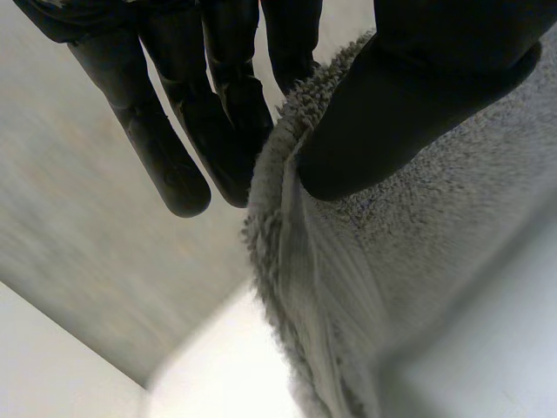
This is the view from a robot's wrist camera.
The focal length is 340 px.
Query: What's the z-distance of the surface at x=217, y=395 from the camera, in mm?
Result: Depth: 495 mm.
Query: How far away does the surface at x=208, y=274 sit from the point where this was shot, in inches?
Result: Depth: 27.8 in.
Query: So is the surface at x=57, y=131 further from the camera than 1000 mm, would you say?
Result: no
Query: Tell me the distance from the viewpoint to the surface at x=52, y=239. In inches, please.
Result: Looks like 24.1 in.
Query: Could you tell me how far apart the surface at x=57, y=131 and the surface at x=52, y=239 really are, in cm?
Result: ~19.2 cm
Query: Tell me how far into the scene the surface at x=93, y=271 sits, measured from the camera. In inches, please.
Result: The surface at x=93, y=271 sits about 25.2 in away.
